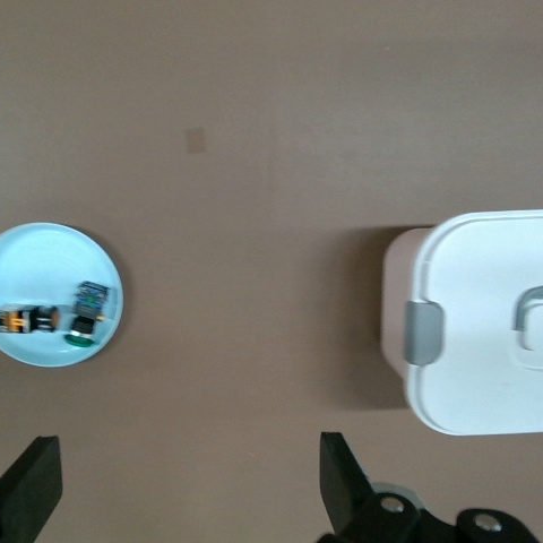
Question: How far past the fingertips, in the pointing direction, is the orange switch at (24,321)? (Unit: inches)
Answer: Around 14.2 inches to go.

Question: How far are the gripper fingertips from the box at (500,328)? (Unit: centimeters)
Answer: roughly 39.7 centimeters

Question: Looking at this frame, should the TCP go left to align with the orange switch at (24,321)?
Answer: Yes

